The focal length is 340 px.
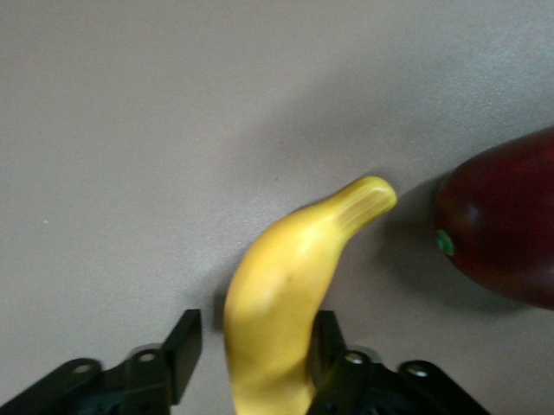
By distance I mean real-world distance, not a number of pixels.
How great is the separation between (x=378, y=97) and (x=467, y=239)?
0.075 meters

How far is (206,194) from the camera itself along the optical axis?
16.5 cm

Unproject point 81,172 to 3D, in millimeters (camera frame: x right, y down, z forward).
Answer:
(-104, -20, 175)

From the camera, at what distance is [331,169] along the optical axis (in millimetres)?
155

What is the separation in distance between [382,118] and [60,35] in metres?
0.169

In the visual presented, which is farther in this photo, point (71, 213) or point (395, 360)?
point (71, 213)

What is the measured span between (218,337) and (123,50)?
153 millimetres

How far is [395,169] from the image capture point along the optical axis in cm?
15.1

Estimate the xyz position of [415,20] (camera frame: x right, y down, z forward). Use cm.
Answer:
(6.0, -8.4, 14.7)

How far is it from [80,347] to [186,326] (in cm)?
8.3

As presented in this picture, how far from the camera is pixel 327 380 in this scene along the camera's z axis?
0.318 ft

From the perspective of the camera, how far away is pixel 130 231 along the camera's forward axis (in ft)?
0.564

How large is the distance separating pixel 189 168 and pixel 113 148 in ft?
0.138

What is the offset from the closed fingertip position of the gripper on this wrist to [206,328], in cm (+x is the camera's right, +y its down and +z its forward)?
(-2.7, -0.3, 0.4)

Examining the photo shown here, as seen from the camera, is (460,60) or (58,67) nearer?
(460,60)

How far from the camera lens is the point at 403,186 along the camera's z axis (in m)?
0.150

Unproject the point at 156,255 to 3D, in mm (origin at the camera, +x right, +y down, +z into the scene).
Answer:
(-63, 23, 171)

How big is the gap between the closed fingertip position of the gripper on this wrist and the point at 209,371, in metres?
0.032

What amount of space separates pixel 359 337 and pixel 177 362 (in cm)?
8.3

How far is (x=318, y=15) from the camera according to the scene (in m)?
0.153

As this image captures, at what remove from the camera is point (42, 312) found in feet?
0.597

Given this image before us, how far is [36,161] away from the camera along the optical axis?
17.8 centimetres

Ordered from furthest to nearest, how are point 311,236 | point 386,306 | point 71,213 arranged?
point 71,213 > point 386,306 > point 311,236

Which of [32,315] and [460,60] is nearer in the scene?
[460,60]

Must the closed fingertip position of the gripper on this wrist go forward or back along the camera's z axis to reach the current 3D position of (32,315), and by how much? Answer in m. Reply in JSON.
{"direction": "forward", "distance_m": 0.019}

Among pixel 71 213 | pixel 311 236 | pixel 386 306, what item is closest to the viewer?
pixel 311 236

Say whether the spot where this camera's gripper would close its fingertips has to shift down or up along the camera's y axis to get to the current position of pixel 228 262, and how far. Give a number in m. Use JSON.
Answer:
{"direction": "up", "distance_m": 0.037}
